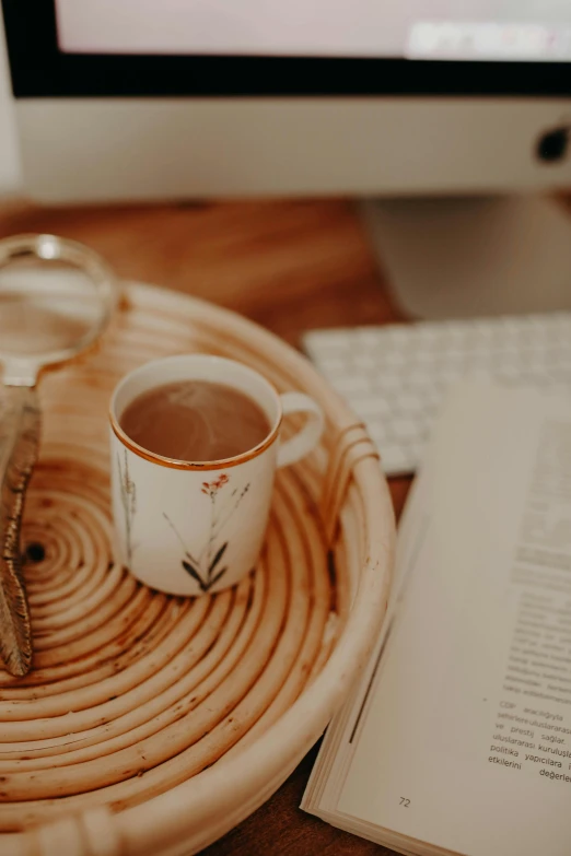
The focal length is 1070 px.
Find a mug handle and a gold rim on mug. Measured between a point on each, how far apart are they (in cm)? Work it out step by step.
Mug handle: pixel (306, 431), depth ≈ 55.2 cm
Gold rim on mug: pixel (197, 464), depth ≈ 48.4 cm
Difference in the image plane ≈ 5.3 cm
Depth difference = 55.2 - 48.4 = 6.8 cm
Total distance = √(difference in the image plane² + depth difference²) = √(5.3² + 6.8²) = 8.6 cm
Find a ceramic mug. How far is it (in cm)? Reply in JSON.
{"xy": [199, 494], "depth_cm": 49.6}
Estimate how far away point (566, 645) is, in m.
0.56
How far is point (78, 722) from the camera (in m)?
0.49
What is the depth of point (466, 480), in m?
0.65
